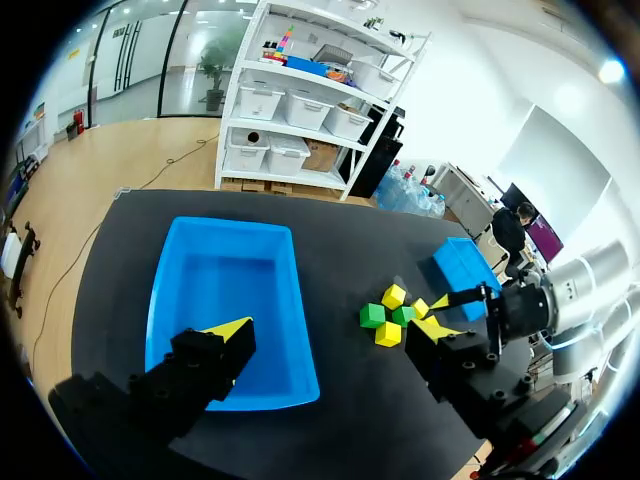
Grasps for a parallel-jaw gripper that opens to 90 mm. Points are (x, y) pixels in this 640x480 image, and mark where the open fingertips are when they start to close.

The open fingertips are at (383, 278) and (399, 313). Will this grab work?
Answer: No

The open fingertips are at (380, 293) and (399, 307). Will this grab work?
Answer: Yes

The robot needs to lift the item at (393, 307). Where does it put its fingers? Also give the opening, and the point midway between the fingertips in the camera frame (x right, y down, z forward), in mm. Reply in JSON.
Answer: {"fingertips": [[379, 291], [401, 307]], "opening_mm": 53, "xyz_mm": [112, 102, 366]}

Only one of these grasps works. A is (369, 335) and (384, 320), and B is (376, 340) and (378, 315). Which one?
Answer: A

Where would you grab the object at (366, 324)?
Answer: [[358, 308], [395, 346]]

